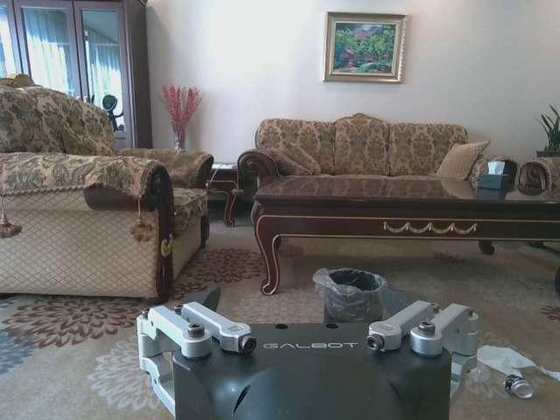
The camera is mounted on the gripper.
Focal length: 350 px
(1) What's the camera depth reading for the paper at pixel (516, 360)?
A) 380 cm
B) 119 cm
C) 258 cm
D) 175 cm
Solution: B
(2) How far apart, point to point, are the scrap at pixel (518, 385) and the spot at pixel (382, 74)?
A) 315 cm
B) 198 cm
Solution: A
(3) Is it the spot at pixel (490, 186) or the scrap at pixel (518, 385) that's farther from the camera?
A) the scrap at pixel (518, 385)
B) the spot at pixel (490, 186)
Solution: B
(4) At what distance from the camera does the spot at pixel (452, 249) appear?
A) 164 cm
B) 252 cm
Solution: B
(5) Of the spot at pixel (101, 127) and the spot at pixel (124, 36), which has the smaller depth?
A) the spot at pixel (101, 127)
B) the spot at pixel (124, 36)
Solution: A
